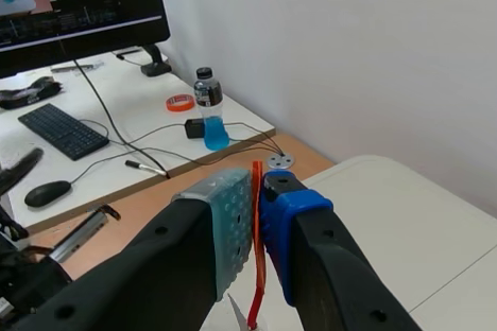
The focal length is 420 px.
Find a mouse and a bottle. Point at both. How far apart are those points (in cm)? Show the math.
Mouse: pixel (47, 193), depth ~ 100.2 cm
Bottle: pixel (207, 87), depth ~ 105.7 cm
Difference across the image ~ 46.6 cm
Depth difference = 105.7 - 100.2 = 5.5 cm
Total distance = sqrt(difference across the image**2 + depth difference**2) = sqrt(46.6**2 + 5.5**2) = 46.9 cm
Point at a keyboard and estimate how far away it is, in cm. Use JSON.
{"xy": [61, 129], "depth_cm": 128.1}
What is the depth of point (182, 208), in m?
0.10
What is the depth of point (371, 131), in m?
0.93
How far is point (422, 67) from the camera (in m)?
0.74
